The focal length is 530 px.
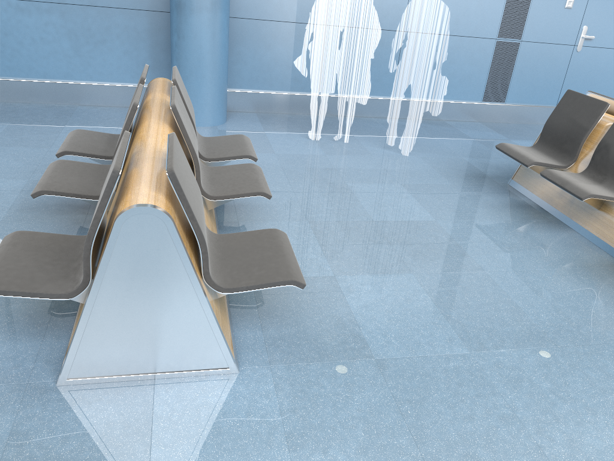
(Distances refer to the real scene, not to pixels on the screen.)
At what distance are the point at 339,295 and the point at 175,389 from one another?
108cm

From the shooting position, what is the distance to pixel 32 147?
4.55 m

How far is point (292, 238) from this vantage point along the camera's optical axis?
11.5 feet

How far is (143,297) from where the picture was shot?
2.04m

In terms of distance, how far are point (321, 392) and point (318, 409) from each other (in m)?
0.10

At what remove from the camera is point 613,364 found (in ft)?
8.56

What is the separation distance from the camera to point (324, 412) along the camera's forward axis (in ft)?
7.04

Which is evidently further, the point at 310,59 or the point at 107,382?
the point at 310,59

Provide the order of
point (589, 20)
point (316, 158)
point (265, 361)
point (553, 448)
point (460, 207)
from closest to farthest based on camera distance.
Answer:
1. point (553, 448)
2. point (265, 361)
3. point (460, 207)
4. point (316, 158)
5. point (589, 20)

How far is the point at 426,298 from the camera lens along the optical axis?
299 cm

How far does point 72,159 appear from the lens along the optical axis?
4.40m

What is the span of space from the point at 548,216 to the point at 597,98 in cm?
111

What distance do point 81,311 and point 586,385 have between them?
226 centimetres

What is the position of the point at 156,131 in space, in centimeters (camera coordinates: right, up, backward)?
(-76, 50, -268)

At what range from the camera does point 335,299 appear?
2.89m

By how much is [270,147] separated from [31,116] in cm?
246

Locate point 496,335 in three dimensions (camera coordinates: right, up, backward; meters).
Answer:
(0.98, -0.54, -2.74)

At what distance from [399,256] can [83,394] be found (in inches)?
79.8

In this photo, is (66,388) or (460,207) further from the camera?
(460,207)

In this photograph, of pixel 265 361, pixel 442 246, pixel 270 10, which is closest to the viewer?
pixel 265 361

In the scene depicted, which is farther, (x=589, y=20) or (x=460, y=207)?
(x=589, y=20)

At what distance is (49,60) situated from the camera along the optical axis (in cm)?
566

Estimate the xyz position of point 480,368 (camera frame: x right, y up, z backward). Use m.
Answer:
(0.81, -0.64, -2.49)
